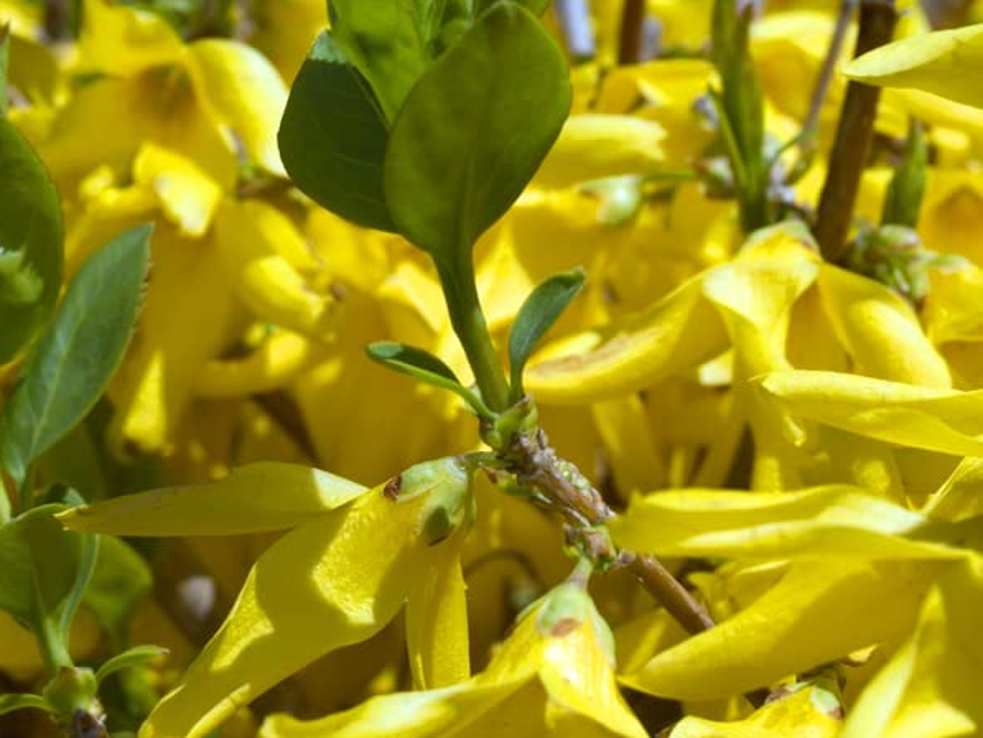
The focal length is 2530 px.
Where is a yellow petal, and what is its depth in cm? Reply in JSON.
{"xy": [774, 526], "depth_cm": 16.9}
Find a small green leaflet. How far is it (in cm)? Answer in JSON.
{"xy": [475, 130], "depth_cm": 17.4}
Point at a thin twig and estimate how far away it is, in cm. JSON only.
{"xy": [852, 130], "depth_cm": 22.0}
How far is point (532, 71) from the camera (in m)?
0.172
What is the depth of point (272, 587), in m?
0.182
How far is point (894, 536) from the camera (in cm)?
16.7
